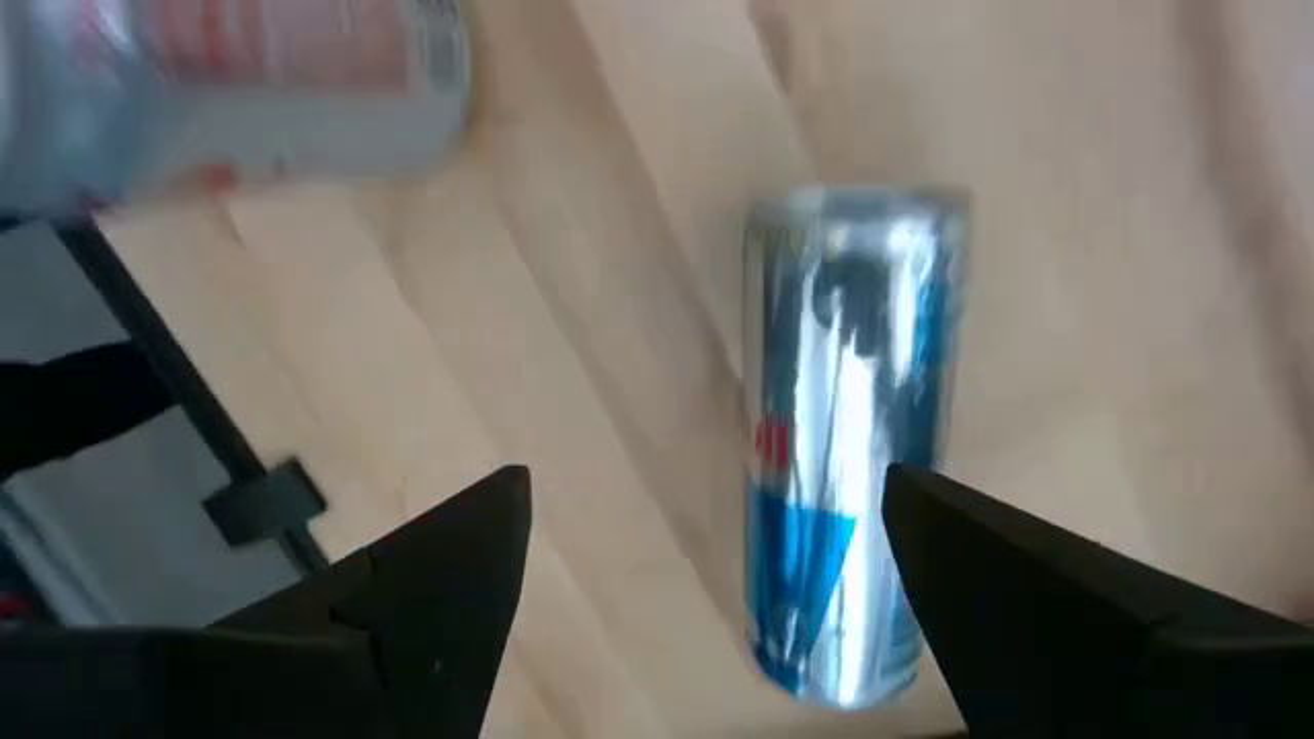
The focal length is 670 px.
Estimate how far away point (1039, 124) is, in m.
0.166
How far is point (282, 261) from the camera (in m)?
0.232
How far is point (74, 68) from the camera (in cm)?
10.1
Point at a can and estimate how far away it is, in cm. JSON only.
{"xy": [855, 257], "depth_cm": 13.7}
